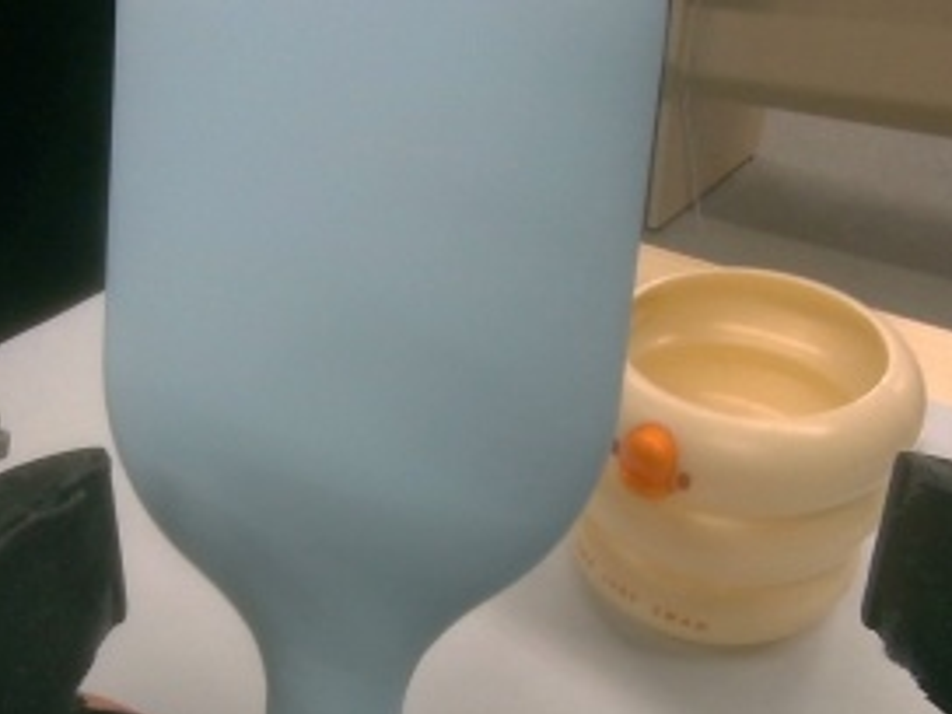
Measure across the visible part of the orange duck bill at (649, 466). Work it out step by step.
True span ≈ 2.1 cm
Endpoints: (649, 425), (649, 495)
Apparent span = 495 − 425 = 70 px
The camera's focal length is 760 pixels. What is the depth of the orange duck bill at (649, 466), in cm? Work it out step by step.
Depth = focal length × true span / apparent span = 760 × 2.1 / 70 = 22.8 cm
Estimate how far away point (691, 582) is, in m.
0.244
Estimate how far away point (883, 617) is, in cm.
8.4
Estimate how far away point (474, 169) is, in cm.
8.4
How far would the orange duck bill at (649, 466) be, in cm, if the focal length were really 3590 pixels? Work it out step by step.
Depth = focal length × true span / apparent span = 3590 × 2.1 / 70 = 107.7 cm
